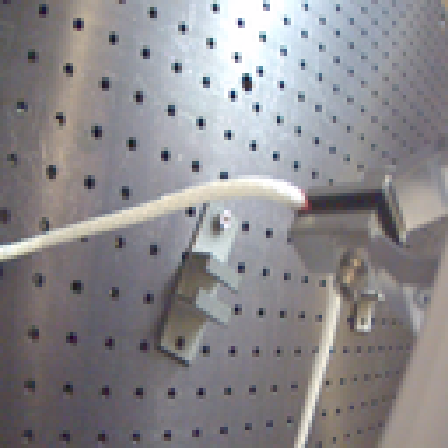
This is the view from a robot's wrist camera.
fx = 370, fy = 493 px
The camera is 22.5cm above the table.
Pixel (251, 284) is 0.0cm above the table.
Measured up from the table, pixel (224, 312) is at 2.8cm.
